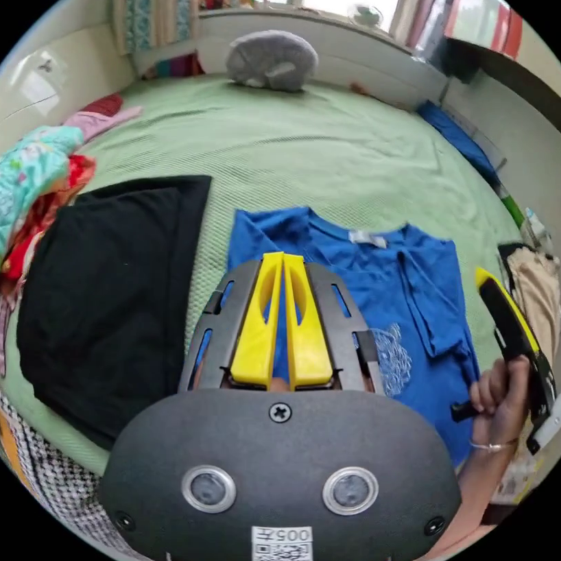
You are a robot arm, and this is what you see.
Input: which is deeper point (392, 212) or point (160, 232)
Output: Point (392, 212)
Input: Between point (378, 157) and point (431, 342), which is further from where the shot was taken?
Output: Point (378, 157)
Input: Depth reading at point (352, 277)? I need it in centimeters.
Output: About 29.7 centimeters
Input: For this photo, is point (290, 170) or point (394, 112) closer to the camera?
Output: Point (290, 170)
